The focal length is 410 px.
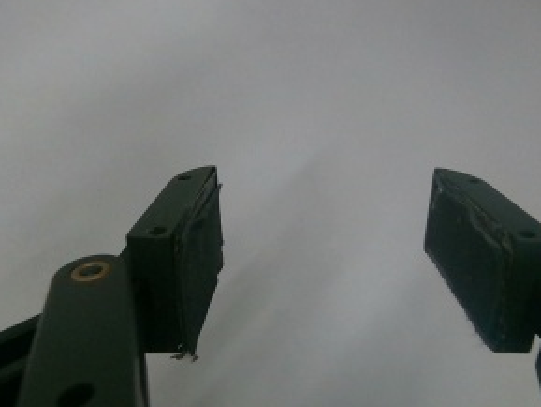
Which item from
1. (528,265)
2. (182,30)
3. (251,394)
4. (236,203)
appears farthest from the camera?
(182,30)

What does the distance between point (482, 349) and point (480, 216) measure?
0.301 feet

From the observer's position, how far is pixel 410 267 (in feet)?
0.518

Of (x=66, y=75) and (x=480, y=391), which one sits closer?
(x=480, y=391)

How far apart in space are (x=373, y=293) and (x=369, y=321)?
1.1 centimetres

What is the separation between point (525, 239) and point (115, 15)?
18.5cm

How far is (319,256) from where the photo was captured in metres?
0.156

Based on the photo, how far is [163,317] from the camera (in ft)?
0.258

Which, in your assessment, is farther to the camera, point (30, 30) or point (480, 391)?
point (30, 30)

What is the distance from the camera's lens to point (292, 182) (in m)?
0.165

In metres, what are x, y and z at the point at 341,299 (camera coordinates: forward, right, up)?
(0.151, 0.027, -0.036)

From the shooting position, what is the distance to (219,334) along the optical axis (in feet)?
0.468

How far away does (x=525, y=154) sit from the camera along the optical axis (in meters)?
0.182

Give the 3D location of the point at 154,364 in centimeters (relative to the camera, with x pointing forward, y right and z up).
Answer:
(13.7, -3.8, -5.4)

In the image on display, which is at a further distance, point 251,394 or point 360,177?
point 360,177

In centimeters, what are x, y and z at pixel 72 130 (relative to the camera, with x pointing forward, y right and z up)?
(16.4, -7.7, 2.8)

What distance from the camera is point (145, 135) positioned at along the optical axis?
0.545 ft

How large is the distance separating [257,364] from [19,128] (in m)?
0.126

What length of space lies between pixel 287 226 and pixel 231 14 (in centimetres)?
10.6

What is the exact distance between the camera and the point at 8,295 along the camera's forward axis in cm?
14.1

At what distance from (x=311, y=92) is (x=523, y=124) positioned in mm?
105

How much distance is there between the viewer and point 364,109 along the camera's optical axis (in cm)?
18.1

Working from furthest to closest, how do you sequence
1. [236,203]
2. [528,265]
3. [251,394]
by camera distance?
1. [236,203]
2. [251,394]
3. [528,265]
